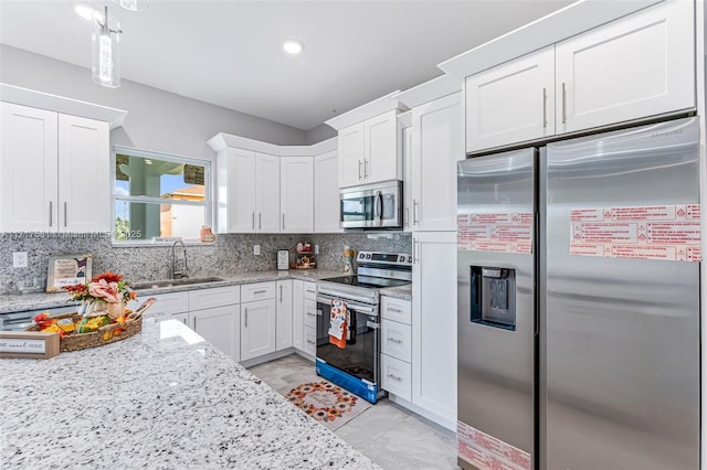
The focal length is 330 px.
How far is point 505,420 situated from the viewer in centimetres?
174

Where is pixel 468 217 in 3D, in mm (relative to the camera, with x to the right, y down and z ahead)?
(663, -98, 1891)

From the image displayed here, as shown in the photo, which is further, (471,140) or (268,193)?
(268,193)

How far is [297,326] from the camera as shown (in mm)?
3551

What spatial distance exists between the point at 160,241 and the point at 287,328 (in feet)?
5.21

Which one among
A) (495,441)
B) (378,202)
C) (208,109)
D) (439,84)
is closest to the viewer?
(495,441)

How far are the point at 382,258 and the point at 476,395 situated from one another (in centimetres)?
166

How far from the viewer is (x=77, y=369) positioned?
3.57 ft

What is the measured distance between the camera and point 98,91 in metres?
2.92

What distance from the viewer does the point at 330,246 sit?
413 centimetres

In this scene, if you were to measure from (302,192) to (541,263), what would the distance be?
2811mm

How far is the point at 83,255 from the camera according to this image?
280cm

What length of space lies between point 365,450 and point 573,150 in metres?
2.09

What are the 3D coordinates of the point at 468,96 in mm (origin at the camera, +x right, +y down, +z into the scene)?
(681, -817, 1941)

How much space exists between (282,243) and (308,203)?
710mm

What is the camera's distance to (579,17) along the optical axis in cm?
148

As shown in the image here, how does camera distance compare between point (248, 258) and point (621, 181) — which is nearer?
point (621, 181)

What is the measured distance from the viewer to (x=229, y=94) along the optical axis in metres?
3.36

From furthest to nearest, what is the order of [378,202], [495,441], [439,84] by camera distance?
[378,202]
[439,84]
[495,441]

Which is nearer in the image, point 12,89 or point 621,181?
point 621,181

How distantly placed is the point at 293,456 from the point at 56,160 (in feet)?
9.73

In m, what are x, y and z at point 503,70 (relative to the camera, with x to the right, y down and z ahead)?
(0.82, -0.90, 1.80)

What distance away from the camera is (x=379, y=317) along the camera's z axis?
8.72 feet
